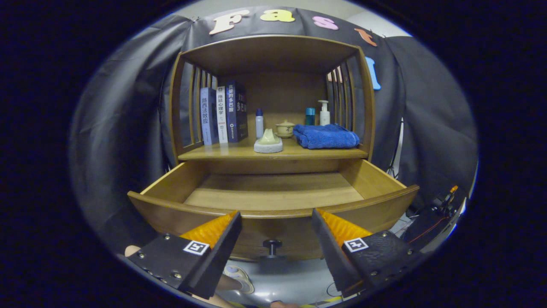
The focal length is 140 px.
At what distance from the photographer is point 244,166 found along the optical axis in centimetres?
46.5

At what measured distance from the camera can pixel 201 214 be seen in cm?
13.6

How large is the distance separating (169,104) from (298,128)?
416mm

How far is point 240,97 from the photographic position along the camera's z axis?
1.643 ft

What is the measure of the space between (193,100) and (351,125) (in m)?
0.54

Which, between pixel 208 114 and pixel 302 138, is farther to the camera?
pixel 208 114

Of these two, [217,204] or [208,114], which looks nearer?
[217,204]

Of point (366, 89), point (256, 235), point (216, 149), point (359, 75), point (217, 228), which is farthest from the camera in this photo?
point (359, 75)

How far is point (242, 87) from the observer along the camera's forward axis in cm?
50.7

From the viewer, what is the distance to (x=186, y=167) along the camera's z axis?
0.34 metres

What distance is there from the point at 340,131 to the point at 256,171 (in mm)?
310

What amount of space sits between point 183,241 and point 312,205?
1.005 feet

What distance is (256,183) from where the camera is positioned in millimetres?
421

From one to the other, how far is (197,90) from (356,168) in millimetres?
620

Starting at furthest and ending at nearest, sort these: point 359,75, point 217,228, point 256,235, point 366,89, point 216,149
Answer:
point 359,75
point 216,149
point 366,89
point 256,235
point 217,228

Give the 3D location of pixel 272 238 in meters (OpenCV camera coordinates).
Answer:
(-0.007, 0.113, 0.148)

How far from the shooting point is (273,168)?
1.551ft

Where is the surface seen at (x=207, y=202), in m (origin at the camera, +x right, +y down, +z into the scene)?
(-0.186, 0.129, 0.323)

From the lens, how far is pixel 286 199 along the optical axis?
34.6 centimetres

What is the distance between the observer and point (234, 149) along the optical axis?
404 millimetres

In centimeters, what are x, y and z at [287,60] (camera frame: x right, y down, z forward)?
(4.0, -44.4, 41.5)

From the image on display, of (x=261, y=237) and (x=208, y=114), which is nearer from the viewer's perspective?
(x=261, y=237)

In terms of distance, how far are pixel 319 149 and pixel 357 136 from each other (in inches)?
5.09
